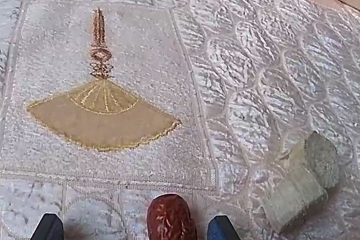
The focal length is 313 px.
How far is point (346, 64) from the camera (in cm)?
19.3
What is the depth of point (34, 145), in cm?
14.3
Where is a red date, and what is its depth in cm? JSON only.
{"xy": [171, 236], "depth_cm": 11.4}
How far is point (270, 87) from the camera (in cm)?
17.3
